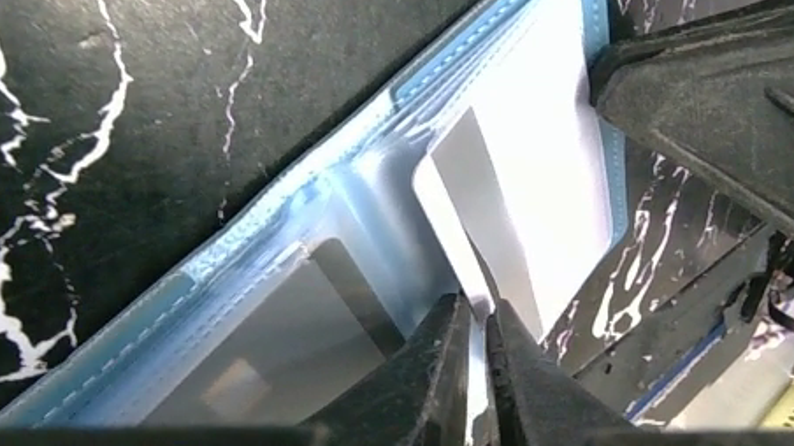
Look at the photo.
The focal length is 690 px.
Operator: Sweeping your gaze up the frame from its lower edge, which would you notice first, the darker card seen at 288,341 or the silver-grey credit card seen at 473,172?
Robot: the darker card
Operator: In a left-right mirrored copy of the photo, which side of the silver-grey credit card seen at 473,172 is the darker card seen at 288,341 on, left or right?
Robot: right
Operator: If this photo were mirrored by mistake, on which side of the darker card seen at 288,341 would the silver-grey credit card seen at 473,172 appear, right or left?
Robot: left
